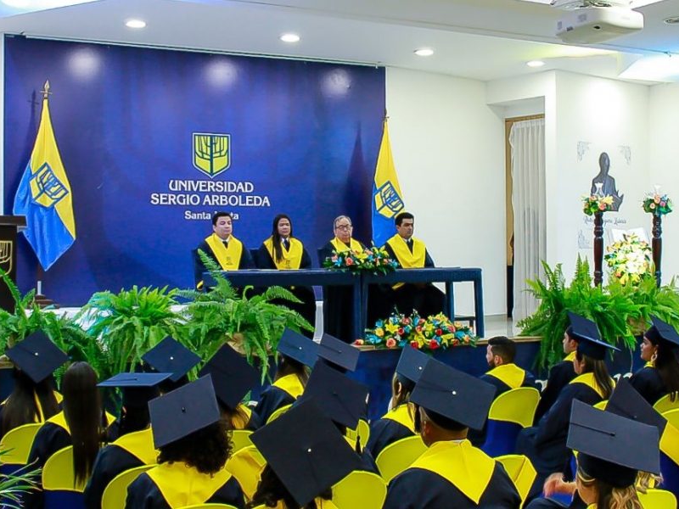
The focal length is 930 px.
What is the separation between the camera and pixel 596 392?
4.54 m

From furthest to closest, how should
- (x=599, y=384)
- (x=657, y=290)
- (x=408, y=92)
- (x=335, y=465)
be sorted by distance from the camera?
1. (x=408, y=92)
2. (x=657, y=290)
3. (x=599, y=384)
4. (x=335, y=465)

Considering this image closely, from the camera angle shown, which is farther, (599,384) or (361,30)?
(361,30)

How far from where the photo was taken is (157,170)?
10.3 m

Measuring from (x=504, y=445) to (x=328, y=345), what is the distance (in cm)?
109

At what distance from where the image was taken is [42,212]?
950 centimetres

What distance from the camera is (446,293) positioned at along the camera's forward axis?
8.31 meters

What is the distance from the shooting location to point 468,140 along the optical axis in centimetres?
1253

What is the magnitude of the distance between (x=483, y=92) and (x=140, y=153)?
16.2 ft

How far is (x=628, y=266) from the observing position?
873 cm

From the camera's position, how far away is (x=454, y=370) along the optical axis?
303cm

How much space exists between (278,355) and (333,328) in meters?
2.49

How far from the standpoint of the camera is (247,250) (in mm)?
8971

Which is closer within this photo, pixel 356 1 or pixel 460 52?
pixel 356 1

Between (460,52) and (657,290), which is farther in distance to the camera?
(460,52)

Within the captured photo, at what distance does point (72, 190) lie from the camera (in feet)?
32.4

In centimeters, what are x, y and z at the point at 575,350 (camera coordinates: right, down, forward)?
(131, 53, 517)

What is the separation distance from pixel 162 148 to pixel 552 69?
16.6ft

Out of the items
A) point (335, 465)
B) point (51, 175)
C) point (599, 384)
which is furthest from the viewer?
point (51, 175)

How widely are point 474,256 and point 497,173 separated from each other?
4.01 ft

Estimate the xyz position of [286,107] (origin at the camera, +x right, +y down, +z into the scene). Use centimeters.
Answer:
(-63, -175, 1105)

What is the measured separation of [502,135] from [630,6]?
5.51 metres

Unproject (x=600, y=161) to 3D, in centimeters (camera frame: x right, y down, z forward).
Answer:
(351, -125, 1257)
